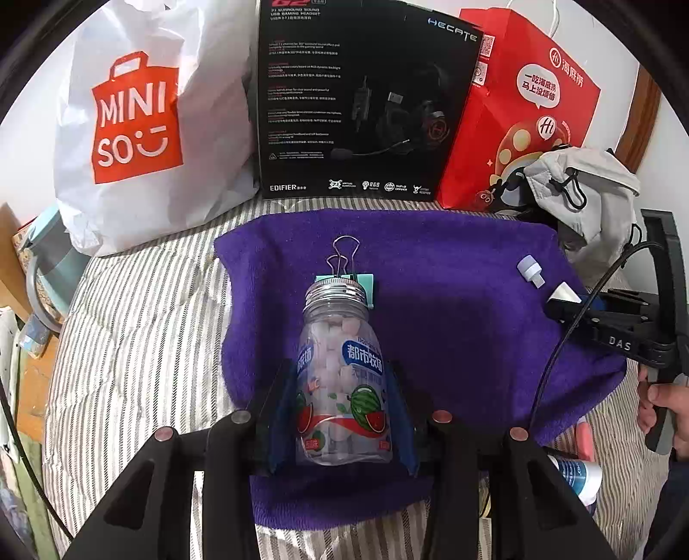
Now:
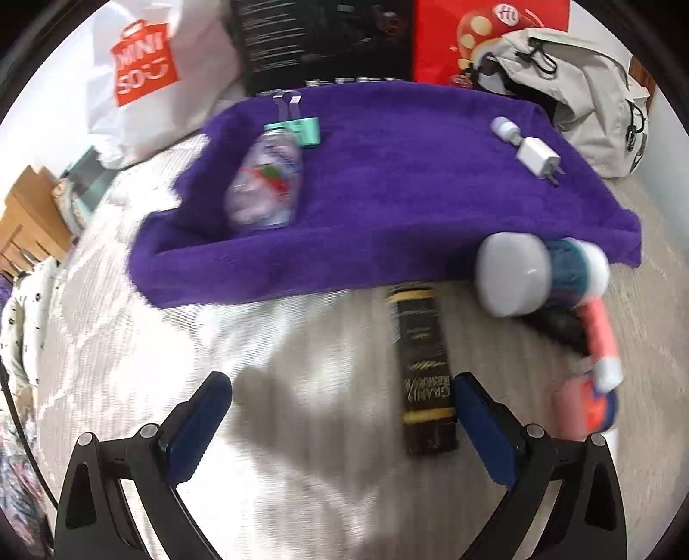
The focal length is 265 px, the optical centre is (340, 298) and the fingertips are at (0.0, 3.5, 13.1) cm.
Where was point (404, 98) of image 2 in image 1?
[449, 233]
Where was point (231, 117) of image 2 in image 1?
[261, 247]
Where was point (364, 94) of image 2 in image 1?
[413, 228]
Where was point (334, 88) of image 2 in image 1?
[383, 217]
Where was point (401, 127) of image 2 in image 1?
[448, 275]
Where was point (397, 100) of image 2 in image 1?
[442, 236]
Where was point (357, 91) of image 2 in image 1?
[406, 223]
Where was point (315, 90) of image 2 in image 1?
[363, 218]
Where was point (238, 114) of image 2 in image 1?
[269, 241]
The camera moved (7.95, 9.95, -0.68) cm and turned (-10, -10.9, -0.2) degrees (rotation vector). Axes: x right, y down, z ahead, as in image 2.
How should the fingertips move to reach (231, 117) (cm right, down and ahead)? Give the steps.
Same point in image 1: (261, 247)
Lens distortion: too large to triangulate
Depth: about 18.8 cm
Right of the camera: about -10.1 cm
Down from the camera: about -16.9 cm
Offset = (right, down, depth) - fingertips = (-10.1, -16.9, 18.8) - (0.0, 3.5, 13.1) = (-10.1, -20.4, 5.7) cm
Would closing now pinch that exact spot? no
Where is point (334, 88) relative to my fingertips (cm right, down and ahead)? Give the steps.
Same point in image 1: (383, 217)
Lens distortion: large, but it mostly cancels out here
Corrected for the turn = (383, 217) rotated by (10, 10.9, 0.2) degrees = (443, 157)
Shift in x = 443 - 334 = 109 px
Pixels from centre = 443 - 340 = 103 px
Depth = (focal length * move right - pixels from centre * move ahead) / shift = (265 * 7.95 - 103 * (-0.68)) / 109 = (2106.75 - (-70.04)) / 109 = 2176.79 / 109 = 20.0 cm
Right of the camera: about -0.6 cm
Down from the camera: about -20.6 cm
Offset = (right, down, depth) - fingertips = (-0.6, -20.6, 20.0) - (0.0, 3.5, 13.1) = (-0.6, -24.1, 6.9) cm
Would closing now pinch that exact spot? no
